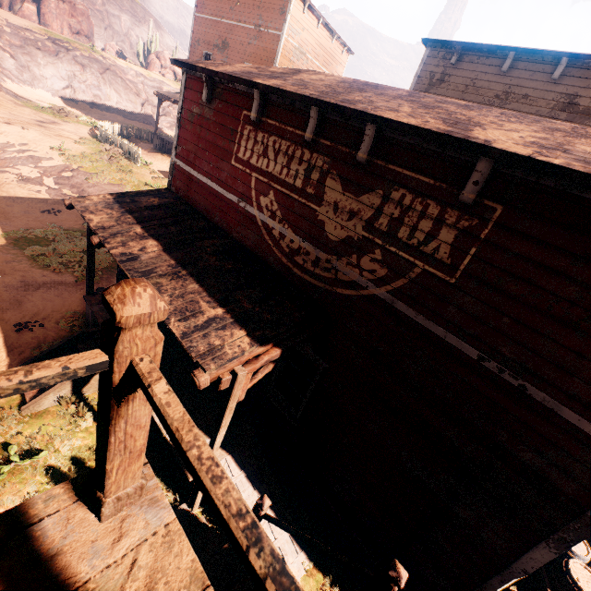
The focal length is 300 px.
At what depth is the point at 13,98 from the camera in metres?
21.4

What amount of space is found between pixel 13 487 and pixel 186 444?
22.5 feet

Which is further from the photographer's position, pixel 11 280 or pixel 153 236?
pixel 11 280

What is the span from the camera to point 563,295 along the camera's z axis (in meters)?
3.08

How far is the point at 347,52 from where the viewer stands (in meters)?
22.6

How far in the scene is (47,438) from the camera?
19.2 feet

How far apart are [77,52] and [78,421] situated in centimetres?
4167

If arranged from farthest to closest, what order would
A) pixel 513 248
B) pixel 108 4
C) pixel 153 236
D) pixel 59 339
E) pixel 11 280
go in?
1. pixel 108 4
2. pixel 11 280
3. pixel 59 339
4. pixel 153 236
5. pixel 513 248

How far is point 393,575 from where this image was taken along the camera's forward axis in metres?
2.63

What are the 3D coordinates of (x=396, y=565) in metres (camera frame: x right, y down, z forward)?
(0.92, 2.45, 2.69)

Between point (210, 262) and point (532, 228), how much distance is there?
15.9 feet

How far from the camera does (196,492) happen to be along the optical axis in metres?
5.32

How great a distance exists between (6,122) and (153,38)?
38.5 m

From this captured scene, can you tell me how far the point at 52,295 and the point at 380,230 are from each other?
10.0 meters

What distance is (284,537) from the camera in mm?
5484

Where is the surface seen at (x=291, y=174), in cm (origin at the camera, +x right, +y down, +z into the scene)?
(-7, -215, 528)

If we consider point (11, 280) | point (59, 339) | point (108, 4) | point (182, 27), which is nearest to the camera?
point (59, 339)

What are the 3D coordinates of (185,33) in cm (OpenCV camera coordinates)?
(-2964, -7032, 7938)

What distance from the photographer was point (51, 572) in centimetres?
115

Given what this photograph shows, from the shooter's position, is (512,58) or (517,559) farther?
(512,58)

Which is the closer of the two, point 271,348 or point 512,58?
point 271,348

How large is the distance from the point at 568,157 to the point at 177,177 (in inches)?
306

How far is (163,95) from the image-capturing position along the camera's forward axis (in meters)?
20.6
